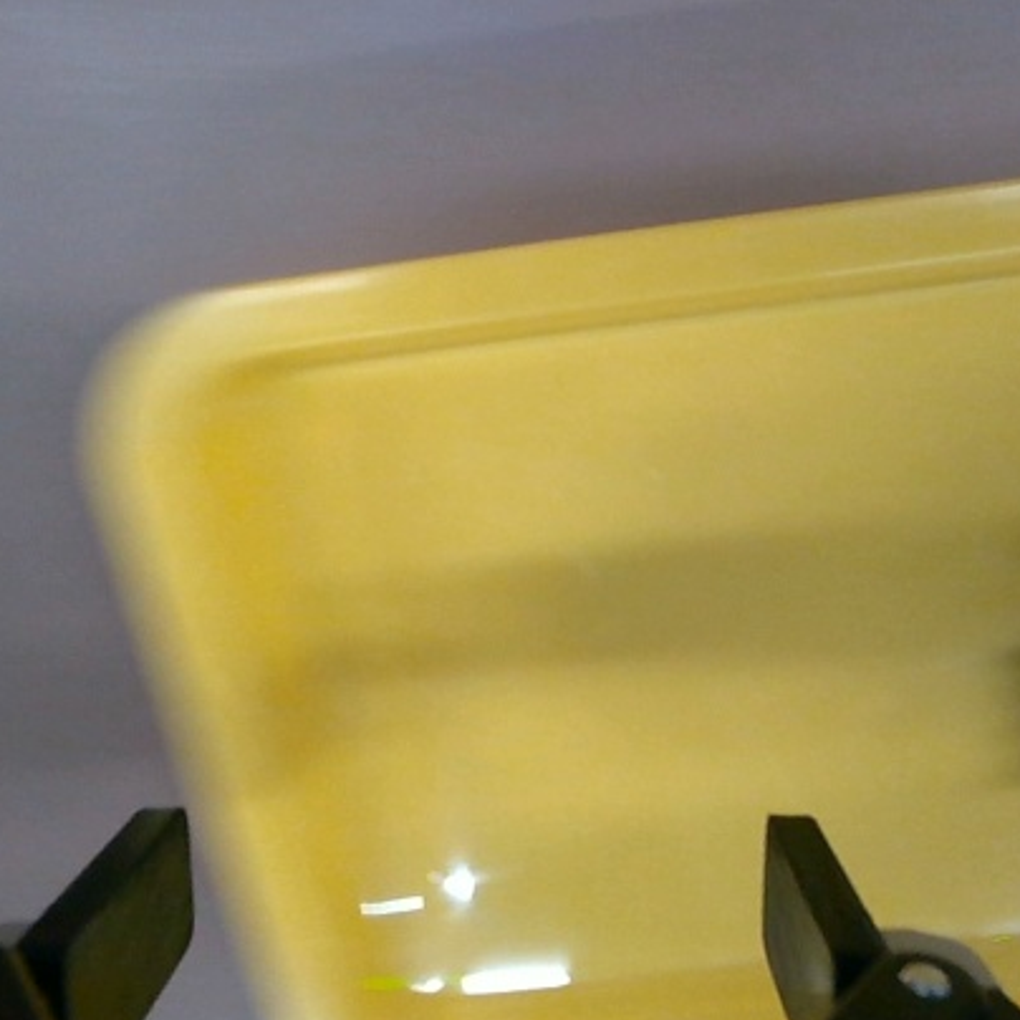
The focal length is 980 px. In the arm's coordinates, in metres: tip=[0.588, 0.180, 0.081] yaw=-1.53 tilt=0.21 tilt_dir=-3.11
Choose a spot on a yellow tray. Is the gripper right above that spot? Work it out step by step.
Yellow tray: pixel (544, 566)
Where the gripper would land: (508, 608)
Gap right in the picture ~ 0.009 m
Gap up in the picture ~ 0.012 m
Picture right, in the arm's axes = (cos(yaw), sin(yaw)) = (cos(-1.53), sin(-1.53)) = (0.041, -0.999)
Picture up, in the arm's axes = (-sin(yaw), cos(yaw)) = (0.999, 0.041)
Move = gap right * picture right + gap up * picture up = 0.009 * (0.041, -0.999) + 0.012 * (0.999, 0.041) = (0.012, -0.008) m
New position = tip + move = (0.588, 0.180) + (0.012, -0.008) = (0.600, 0.172) m
Distance to move = sqrt(0.012**2 + (-0.008)**2) = 0.014 m
Lined up (within 0.02 m)? 0.014 < 0.02, so yes
